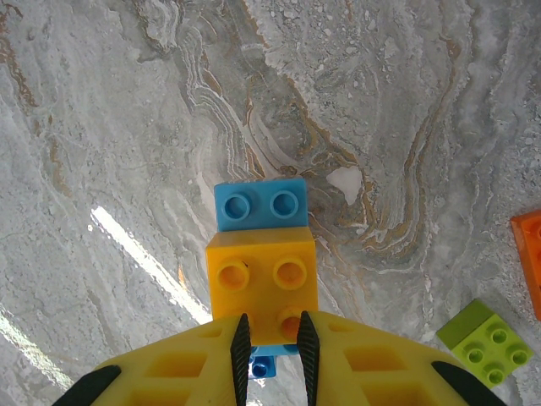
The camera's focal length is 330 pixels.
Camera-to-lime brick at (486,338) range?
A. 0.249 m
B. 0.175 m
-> B.
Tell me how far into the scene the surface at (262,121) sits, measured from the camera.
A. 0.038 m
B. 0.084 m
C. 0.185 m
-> C.
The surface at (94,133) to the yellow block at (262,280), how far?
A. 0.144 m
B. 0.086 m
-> A.
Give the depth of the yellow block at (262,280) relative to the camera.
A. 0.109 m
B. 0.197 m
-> A.
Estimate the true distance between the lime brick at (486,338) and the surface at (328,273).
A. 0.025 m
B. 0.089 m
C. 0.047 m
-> B.
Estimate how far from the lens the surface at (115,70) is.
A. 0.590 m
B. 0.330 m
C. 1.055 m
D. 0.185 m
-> D.
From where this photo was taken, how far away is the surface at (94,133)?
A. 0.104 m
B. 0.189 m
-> B.
